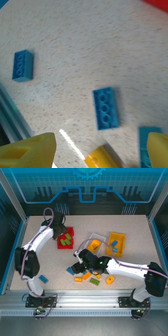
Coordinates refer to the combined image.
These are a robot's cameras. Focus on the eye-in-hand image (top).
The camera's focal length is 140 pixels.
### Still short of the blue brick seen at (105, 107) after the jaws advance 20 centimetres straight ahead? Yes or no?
no

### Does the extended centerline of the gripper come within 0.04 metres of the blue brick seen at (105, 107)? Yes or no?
no

